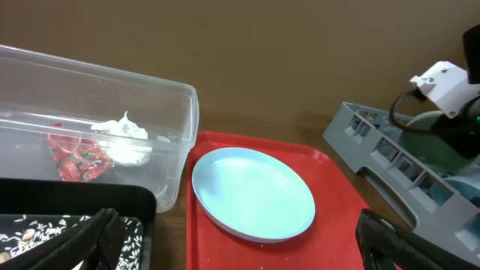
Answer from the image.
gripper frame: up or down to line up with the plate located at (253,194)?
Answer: down
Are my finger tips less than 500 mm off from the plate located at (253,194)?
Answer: yep
